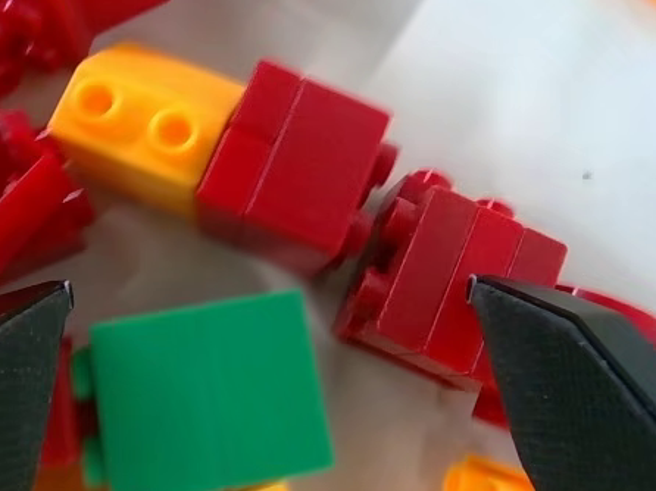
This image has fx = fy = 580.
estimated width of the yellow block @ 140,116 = 2.8 cm
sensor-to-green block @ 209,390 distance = 9.6 cm
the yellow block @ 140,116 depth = 10.3 cm
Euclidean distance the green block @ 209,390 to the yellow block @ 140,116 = 4.9 cm
